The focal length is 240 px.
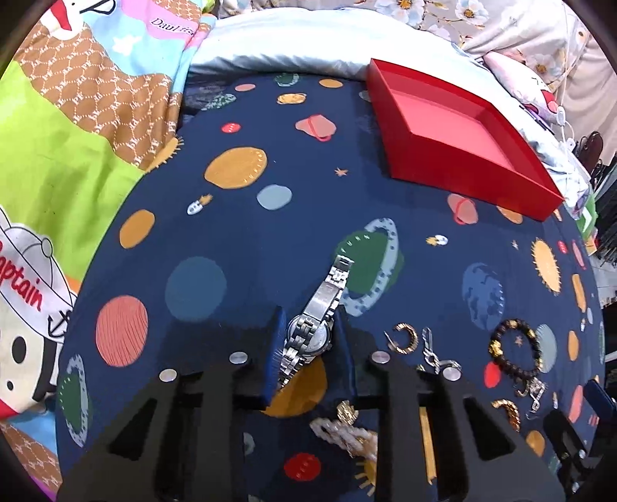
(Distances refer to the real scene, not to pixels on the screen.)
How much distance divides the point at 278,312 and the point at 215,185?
0.12m

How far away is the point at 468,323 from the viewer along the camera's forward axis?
132 mm

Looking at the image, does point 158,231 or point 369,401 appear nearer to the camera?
point 369,401

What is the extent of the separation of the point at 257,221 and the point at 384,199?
97 millimetres

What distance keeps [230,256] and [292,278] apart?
0.134 ft

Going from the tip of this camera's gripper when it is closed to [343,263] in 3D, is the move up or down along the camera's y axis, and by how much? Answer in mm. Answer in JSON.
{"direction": "up", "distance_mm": 27}

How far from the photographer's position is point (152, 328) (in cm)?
11.4

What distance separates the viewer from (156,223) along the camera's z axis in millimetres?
149

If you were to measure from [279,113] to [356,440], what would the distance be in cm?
29.1

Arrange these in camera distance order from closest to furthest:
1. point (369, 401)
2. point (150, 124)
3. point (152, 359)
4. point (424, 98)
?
point (369, 401) < point (152, 359) < point (150, 124) < point (424, 98)

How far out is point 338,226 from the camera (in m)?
0.16

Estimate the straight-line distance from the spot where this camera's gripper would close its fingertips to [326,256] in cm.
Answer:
3.7

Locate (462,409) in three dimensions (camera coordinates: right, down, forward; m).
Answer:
(0.043, 0.044, 0.044)

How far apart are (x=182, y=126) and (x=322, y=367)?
0.51 metres

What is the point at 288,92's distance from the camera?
26.5cm

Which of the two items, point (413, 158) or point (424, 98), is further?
point (424, 98)

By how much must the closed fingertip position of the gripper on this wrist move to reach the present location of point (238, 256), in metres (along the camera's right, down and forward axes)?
(-0.043, -0.032, 0.012)

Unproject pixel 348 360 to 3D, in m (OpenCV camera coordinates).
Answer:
(0.014, 0.039, 0.077)

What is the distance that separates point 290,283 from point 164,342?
0.08 metres

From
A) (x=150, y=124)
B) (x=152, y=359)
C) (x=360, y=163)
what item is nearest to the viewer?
(x=152, y=359)

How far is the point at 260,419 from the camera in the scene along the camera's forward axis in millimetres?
98

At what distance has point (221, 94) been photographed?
262mm

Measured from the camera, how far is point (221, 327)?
0.395 ft

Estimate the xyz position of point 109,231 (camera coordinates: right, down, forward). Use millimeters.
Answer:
(-163, -16, 143)

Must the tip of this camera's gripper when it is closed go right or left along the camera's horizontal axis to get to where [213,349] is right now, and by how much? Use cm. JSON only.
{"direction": "left", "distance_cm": 5.2}

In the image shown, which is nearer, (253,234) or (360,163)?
(253,234)

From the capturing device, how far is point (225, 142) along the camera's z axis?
199 mm
